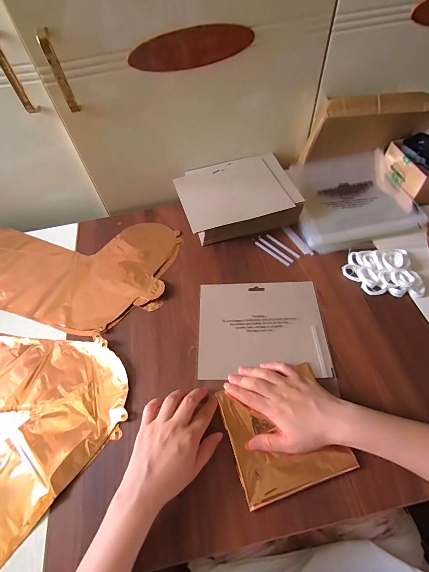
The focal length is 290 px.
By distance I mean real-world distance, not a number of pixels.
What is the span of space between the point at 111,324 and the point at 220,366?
7.64 inches

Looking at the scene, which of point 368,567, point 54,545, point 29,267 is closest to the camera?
point 54,545

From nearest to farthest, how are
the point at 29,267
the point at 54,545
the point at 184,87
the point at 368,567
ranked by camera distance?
the point at 54,545
the point at 368,567
the point at 29,267
the point at 184,87

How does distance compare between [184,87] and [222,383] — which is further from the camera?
[184,87]

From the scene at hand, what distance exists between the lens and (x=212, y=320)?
0.464 metres

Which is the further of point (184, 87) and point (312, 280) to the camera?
point (184, 87)

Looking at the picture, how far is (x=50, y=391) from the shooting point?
0.416 metres

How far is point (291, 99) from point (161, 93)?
354mm

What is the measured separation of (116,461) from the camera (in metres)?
0.364

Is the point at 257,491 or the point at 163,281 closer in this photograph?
the point at 257,491

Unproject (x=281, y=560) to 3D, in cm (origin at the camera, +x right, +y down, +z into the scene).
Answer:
(9.5, 38.9, 40.3)

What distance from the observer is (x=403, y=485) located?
12.96 inches

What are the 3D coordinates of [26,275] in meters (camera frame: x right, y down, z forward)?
(-0.362, -0.021, 0.549)

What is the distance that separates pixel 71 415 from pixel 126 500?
15.7 cm

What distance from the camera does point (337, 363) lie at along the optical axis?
0.414 metres

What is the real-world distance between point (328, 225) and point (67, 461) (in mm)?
551

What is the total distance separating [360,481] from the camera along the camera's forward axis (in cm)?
33.7

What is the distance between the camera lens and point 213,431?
1.221 feet

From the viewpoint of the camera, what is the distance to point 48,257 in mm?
568

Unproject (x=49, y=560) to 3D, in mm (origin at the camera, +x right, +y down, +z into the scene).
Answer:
(-181, 302, 314)

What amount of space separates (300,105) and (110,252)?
60.4cm

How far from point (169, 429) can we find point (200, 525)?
110 millimetres

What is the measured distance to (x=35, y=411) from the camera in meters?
0.403
